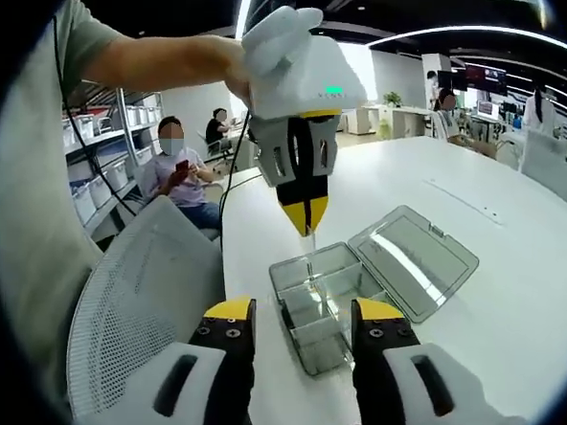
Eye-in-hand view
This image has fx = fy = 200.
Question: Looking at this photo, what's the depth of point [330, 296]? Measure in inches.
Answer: It's 10.2 in away.

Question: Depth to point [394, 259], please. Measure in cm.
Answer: Somewhere near 23.7 cm.

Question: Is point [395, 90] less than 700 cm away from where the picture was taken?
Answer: yes

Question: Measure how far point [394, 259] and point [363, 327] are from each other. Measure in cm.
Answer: They're about 19.9 cm apart.

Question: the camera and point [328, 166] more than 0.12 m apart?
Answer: yes

